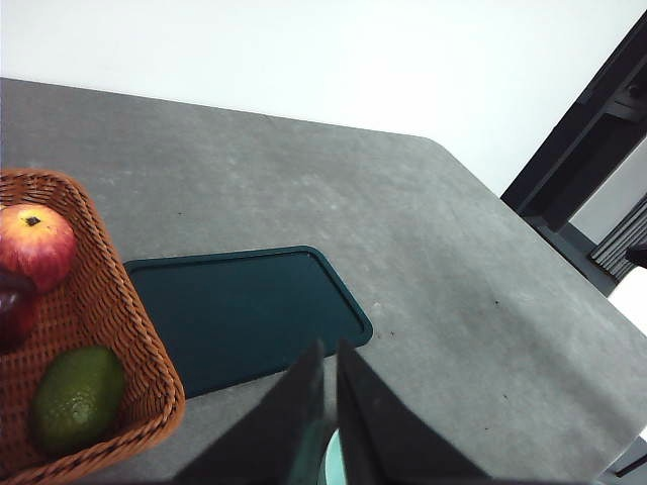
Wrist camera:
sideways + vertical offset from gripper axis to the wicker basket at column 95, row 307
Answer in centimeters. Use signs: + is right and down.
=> [-20.4, 12.0]
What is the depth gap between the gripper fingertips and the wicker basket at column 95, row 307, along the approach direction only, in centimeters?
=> 24.8
